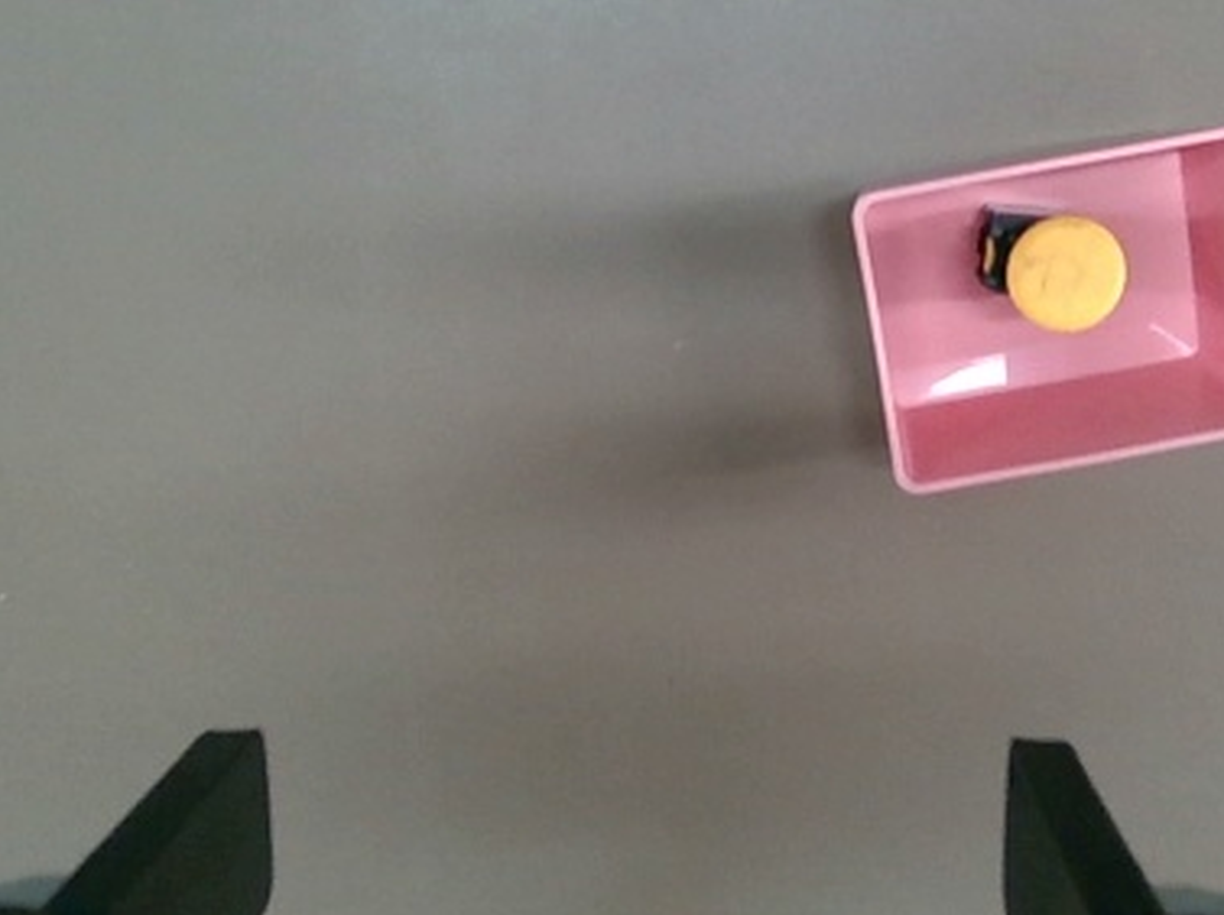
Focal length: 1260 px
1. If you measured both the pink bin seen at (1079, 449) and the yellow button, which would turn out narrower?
yellow button
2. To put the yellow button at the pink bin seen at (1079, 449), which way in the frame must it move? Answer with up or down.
down
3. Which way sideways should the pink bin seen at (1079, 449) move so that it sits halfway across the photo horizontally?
left
